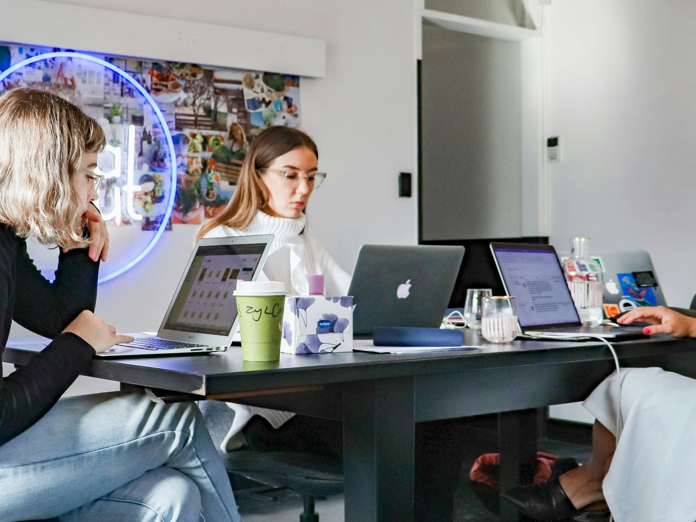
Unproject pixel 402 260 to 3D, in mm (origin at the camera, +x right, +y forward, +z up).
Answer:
(121, 1916, 0)

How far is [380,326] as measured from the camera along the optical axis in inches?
76.5

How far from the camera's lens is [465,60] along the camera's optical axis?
208 inches

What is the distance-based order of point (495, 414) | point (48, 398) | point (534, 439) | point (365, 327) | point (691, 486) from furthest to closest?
point (495, 414) > point (534, 439) > point (365, 327) > point (691, 486) > point (48, 398)

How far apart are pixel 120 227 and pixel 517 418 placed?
1837mm

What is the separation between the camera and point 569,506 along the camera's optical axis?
2117 mm

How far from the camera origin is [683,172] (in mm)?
4139

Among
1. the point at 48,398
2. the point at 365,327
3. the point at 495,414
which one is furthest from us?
the point at 495,414

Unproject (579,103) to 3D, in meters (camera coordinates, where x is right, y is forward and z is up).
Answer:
(1.27, 4.70, 0.87)

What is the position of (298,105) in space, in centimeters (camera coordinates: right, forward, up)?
(-23, 396, 72)

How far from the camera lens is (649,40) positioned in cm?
429

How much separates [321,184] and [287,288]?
145 centimetres

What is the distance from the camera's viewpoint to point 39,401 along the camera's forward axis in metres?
1.27

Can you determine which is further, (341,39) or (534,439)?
(341,39)

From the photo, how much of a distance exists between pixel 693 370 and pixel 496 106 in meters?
3.32

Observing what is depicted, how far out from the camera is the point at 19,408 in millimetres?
1236

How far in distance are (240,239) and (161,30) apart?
210 cm

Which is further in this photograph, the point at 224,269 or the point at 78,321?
the point at 224,269

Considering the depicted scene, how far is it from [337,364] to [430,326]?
2.44 ft

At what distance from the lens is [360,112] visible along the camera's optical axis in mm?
4164

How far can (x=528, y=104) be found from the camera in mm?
5027

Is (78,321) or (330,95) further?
(330,95)

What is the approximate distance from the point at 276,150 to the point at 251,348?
61.8 inches
